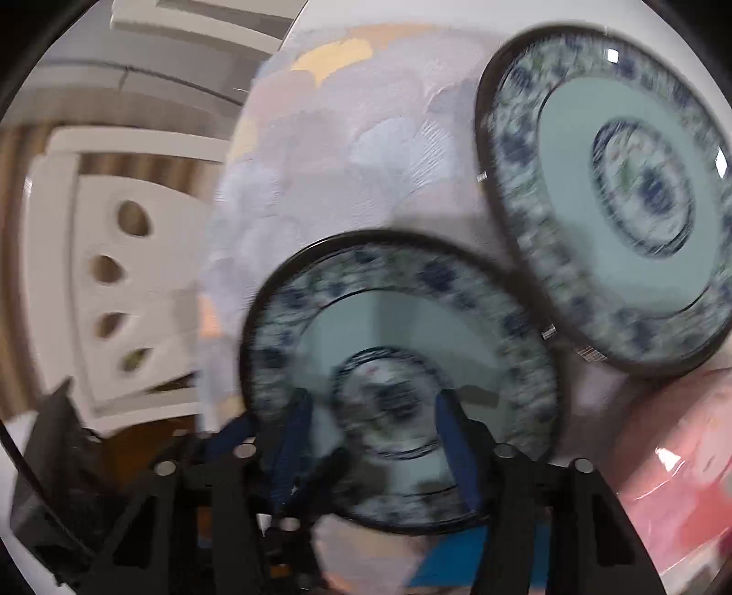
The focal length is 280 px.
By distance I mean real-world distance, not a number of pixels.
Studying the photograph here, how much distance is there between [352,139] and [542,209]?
0.079m

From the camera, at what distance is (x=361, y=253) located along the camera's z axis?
94mm

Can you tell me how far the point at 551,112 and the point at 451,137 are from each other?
0.044 metres

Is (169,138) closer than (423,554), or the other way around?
(423,554)

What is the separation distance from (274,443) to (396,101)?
0.134 metres

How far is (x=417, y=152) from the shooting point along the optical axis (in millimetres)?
91

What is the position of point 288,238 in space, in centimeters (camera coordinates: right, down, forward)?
(-3.4, -3.7, 11.8)

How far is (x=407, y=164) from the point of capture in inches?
3.68

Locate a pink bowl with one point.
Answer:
[681, 471]

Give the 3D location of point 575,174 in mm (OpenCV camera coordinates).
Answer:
(75, -53, 70)

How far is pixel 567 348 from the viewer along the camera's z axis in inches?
3.25

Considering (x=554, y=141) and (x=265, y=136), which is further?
(x=265, y=136)

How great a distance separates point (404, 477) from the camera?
0.395 feet

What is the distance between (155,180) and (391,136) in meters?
0.223

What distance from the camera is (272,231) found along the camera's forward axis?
12.0cm

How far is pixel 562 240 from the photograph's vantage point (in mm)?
78

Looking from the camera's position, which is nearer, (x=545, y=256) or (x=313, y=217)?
(x=545, y=256)

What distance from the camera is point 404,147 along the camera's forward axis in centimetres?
9.2
